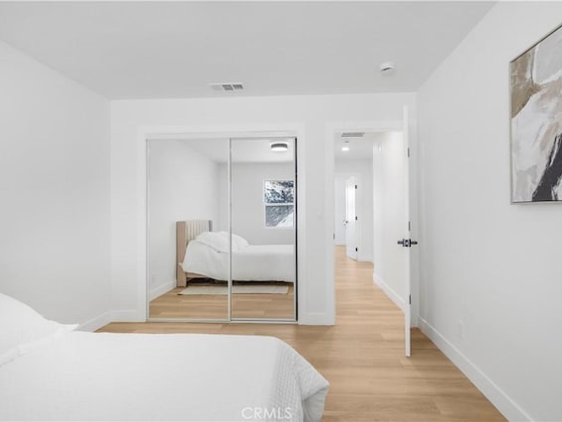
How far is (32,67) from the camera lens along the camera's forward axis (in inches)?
106

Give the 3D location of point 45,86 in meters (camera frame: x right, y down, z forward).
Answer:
(-2.03, -1.07, 2.83)

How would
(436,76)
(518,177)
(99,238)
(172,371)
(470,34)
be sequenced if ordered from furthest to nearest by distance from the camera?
(99,238), (436,76), (470,34), (518,177), (172,371)

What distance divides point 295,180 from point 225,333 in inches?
69.8

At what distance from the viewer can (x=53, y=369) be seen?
3.86 ft

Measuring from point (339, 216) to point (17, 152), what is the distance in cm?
889

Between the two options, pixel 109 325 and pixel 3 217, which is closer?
pixel 3 217

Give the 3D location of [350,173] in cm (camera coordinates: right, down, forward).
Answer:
(175, -93, 813)

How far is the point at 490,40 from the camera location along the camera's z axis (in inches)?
81.7

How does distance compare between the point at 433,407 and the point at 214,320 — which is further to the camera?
the point at 214,320

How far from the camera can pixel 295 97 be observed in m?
3.61

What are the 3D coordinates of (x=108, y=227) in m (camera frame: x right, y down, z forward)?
(-1.96, 0.19, 3.73)

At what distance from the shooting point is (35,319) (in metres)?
1.40

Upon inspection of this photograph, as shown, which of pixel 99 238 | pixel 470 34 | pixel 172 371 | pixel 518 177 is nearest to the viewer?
pixel 172 371

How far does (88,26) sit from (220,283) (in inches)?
104

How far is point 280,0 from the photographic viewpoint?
197 centimetres

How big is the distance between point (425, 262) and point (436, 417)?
1.59 meters

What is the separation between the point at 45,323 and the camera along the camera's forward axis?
142cm

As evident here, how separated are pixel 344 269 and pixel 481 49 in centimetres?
527

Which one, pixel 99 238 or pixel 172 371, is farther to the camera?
pixel 99 238

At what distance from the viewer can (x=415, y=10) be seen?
80.7 inches

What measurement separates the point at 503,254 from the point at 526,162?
58 cm

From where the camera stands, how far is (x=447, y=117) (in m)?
2.72
